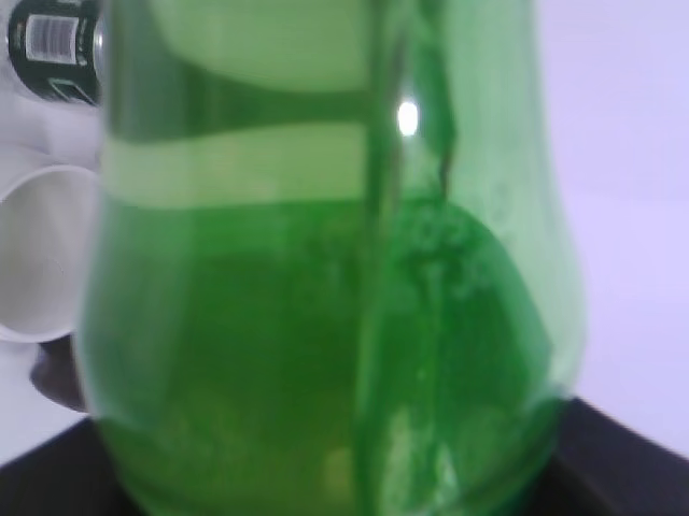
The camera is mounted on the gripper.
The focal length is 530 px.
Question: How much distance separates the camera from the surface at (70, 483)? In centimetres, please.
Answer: 6.1 cm.

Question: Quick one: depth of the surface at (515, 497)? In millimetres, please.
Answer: Depth: 69 mm.

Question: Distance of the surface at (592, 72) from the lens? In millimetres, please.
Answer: Its depth is about 329 mm.

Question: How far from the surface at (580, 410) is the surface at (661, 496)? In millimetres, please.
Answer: Around 23 mm.

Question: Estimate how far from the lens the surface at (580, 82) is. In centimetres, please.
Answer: The surface at (580, 82) sits about 33.2 cm away.

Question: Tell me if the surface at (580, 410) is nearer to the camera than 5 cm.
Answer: No

